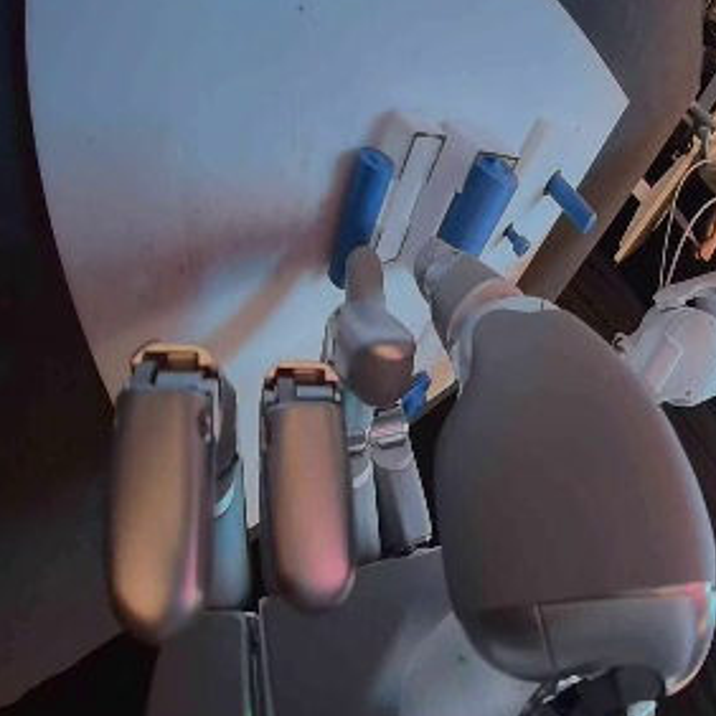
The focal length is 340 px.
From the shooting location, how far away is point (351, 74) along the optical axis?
9.4 cm

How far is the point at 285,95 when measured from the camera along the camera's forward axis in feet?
0.289

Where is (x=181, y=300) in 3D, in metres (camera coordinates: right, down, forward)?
(-0.063, -0.016, 0.115)

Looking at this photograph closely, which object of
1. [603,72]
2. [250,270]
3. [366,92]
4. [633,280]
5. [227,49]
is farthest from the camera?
[633,280]

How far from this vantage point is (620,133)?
257mm

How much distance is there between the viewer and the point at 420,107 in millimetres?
117

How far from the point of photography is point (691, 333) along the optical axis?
220 mm

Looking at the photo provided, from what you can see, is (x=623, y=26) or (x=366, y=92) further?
(x=623, y=26)

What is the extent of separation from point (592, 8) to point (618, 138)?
8.13 inches

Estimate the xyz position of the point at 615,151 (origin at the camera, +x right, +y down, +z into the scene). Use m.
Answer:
(0.279, -0.191, 0.278)

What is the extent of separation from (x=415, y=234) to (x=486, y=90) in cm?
6.4

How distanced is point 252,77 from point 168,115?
2.3 centimetres

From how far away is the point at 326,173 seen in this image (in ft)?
0.381

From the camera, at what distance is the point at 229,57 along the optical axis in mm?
72

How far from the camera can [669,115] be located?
1.053 ft

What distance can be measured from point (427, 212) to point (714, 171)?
1.712 m

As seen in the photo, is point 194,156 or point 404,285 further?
point 404,285

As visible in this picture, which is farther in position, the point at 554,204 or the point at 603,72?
the point at 554,204

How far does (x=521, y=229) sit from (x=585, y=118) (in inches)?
3.55

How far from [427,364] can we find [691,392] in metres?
0.282

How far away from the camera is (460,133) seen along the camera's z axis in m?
0.122

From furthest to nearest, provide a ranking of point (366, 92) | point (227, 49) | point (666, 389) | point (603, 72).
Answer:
point (666, 389)
point (603, 72)
point (366, 92)
point (227, 49)

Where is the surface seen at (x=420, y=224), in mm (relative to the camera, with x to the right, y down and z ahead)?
(27, -49, 149)
